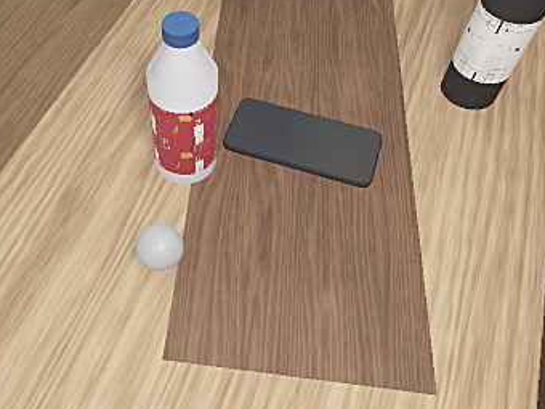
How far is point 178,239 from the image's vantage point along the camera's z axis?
490mm

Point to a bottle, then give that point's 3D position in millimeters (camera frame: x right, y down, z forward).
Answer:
[183,101], at (-75, -86, 468)

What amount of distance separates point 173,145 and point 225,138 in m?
0.09

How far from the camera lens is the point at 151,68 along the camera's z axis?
469 mm

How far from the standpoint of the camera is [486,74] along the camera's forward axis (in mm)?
616

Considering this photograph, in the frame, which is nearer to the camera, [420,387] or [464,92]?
[420,387]

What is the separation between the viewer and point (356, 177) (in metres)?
0.58

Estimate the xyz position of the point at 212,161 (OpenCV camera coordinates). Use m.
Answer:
(-0.061, -0.043, 0.563)

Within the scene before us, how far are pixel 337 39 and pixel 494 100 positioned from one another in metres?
0.19

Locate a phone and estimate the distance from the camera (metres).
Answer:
(305,141), 0.599 metres

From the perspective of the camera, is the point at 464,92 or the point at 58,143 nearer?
the point at 58,143

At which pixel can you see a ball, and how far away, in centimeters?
(159, 246), 47.7 centimeters

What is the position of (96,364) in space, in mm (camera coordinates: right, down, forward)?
(-144, 132, 455)

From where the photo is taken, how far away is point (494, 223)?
57.6cm

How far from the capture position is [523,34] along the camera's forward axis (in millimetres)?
575

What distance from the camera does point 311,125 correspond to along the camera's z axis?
0.61 meters

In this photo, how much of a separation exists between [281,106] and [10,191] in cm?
29.9

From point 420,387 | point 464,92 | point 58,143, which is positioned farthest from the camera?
point 464,92

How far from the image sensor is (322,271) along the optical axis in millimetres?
526

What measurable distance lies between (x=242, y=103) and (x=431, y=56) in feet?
0.80
